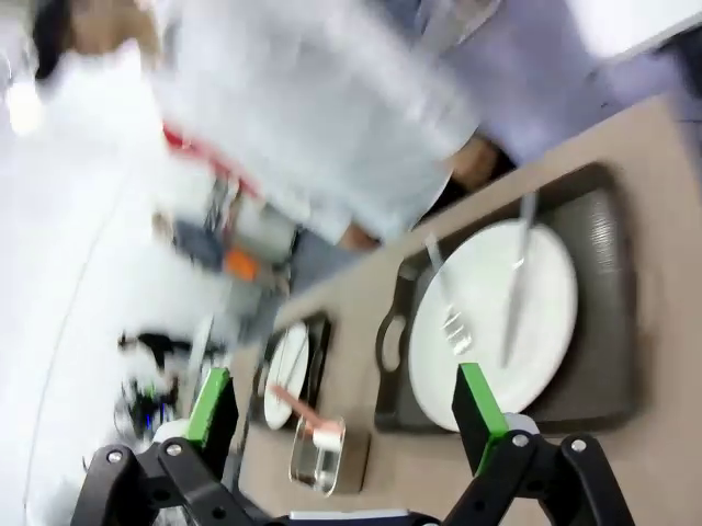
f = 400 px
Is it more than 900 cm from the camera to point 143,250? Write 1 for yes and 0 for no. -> 0
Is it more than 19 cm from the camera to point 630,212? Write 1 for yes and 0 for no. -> 1
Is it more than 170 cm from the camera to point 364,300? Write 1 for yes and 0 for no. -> 0
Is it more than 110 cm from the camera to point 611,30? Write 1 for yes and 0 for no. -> 0
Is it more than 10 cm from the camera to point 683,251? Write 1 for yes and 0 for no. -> 1
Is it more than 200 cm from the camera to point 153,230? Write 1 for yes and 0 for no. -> 1
